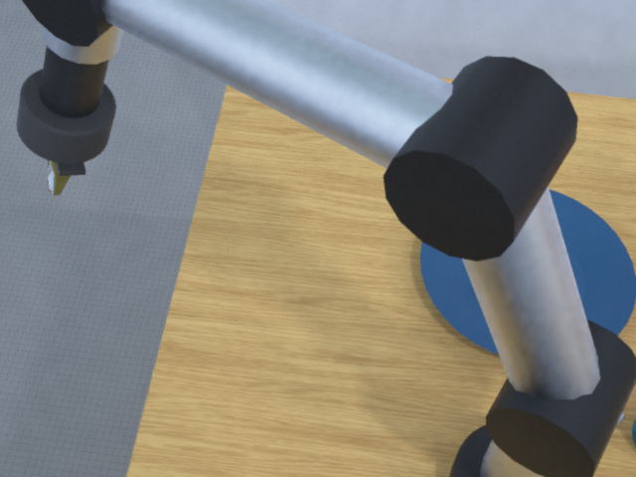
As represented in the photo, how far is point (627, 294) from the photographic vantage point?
2.950ft

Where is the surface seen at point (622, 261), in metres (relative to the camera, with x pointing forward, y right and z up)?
(0.924, 0.319, -0.024)

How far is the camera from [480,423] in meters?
0.829

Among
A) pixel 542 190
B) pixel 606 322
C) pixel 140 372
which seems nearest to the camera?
pixel 542 190

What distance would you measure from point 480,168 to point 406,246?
494 millimetres

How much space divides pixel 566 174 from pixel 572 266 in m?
0.133

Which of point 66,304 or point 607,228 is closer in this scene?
point 607,228

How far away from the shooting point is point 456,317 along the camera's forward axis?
0.877 m

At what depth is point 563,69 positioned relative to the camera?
1.402 meters

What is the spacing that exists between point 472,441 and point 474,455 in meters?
0.013

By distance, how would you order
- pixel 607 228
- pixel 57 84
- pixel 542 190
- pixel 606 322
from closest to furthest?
pixel 542 190 → pixel 57 84 → pixel 606 322 → pixel 607 228

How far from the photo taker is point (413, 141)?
482 millimetres

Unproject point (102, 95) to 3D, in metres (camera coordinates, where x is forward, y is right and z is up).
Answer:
(0.789, -0.192, 0.128)

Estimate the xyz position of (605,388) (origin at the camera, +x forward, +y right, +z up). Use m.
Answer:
(0.607, 0.198, -0.103)

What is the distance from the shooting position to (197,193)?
6.273ft

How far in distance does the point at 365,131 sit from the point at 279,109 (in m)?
0.073

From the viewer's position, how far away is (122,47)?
2.173 metres

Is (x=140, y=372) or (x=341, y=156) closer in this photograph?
(x=341, y=156)

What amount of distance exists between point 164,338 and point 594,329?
1.400 feet

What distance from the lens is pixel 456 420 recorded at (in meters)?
0.830

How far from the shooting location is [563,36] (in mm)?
1350

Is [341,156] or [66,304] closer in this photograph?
[341,156]

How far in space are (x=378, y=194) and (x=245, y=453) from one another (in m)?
0.334
